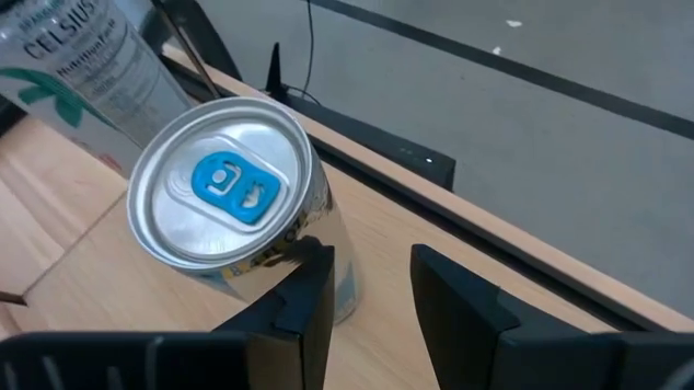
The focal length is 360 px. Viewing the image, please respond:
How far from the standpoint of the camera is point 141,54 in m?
0.153

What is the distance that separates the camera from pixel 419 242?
0.219 m

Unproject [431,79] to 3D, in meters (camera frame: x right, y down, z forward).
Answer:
(0.333, -0.455, 1.403)

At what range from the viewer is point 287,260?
0.098 m

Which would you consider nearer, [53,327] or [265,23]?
[53,327]

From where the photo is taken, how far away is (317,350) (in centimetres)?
7.5

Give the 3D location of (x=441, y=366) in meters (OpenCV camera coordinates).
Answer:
(0.022, 0.041, 0.084)

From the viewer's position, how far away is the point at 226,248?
0.087 m

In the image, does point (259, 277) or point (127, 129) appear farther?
point (127, 129)

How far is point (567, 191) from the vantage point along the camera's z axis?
1.127 metres

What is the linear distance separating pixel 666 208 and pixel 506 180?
45.3cm

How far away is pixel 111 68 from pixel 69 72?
0.048 ft

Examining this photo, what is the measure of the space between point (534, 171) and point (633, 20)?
81.4cm

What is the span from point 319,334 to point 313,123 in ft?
0.848

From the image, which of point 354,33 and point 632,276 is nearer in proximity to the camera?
point 632,276

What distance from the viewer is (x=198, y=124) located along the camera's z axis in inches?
4.09

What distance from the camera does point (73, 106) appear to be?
0.140 meters

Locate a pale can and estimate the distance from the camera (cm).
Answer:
(89, 53), 13.1 cm
